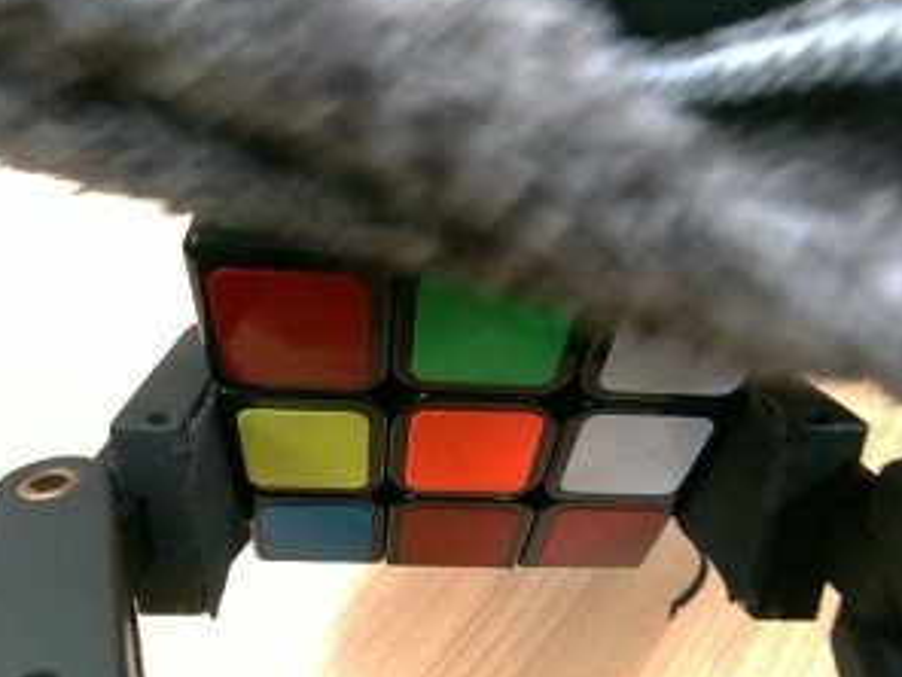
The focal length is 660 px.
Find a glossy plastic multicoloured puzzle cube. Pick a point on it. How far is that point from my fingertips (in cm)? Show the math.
Where the fingertips would meet: pixel (439, 388), depth ≈ 11.4 cm
Glossy plastic multicoloured puzzle cube: pixel (458, 434), depth ≈ 8.3 cm
Forward = object depth − fingertip depth = 8.3 − 11.4 = -3.1 cm
Right of the fingertips ≈ 0.0 cm
Down from the fingertips ≈ 0.4 cm
Distance = √(forward² + right² + down²) = √((-3.1)² + 0.0² + 0.4²) = 3.1 cm
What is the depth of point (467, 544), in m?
0.096
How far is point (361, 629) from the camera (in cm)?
16.6
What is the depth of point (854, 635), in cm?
6.8
